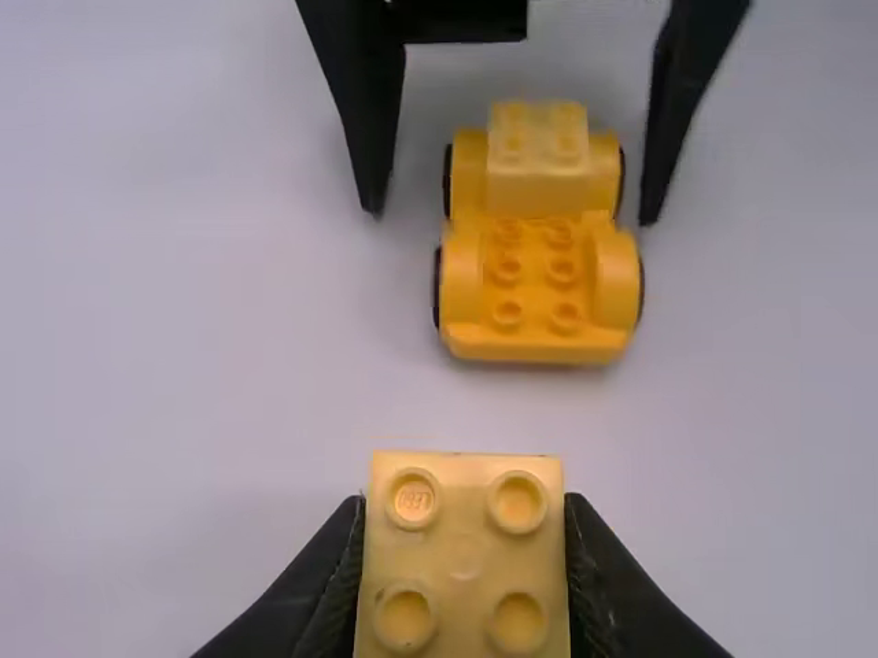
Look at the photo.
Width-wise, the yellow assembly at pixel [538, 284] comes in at 0.054m.
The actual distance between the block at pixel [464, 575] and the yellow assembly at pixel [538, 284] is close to 0.093m.
